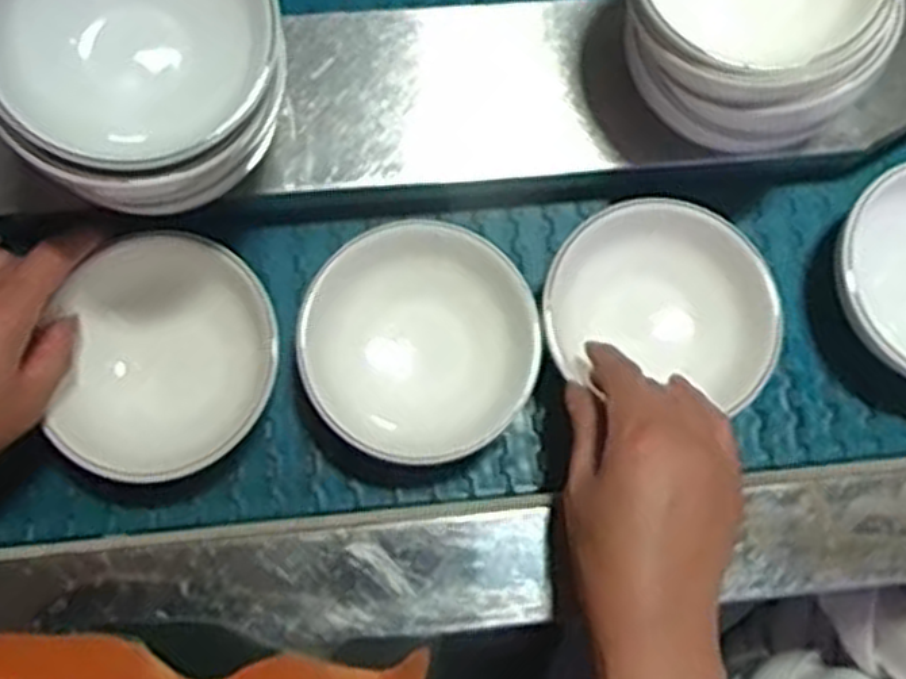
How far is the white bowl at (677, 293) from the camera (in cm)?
51.2
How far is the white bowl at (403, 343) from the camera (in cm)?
50.4
